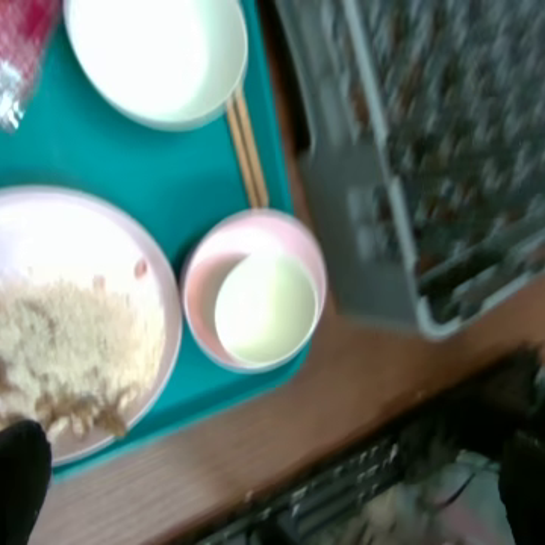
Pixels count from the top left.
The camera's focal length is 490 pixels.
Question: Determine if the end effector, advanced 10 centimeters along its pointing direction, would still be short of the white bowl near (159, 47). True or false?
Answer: true

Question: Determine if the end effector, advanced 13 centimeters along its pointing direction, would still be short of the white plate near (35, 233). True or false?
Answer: true

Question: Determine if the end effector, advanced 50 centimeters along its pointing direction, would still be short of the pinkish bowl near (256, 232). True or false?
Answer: false

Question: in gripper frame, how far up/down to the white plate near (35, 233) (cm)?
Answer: down by 4.6 centimeters

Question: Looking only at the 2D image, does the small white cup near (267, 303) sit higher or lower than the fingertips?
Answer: higher

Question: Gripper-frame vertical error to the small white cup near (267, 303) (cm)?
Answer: down by 10.2 centimeters

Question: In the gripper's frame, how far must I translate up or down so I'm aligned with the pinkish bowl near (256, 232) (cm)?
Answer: down by 6.0 centimeters

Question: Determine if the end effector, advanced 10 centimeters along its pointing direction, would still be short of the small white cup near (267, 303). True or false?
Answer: true

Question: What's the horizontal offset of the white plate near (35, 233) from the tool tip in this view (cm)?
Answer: left by 16.0 centimeters

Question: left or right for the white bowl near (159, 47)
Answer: left

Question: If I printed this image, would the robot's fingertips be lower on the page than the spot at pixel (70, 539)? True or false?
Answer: false

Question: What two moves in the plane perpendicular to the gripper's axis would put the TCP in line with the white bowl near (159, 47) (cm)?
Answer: left by 7.6 centimeters, up by 6.5 centimeters

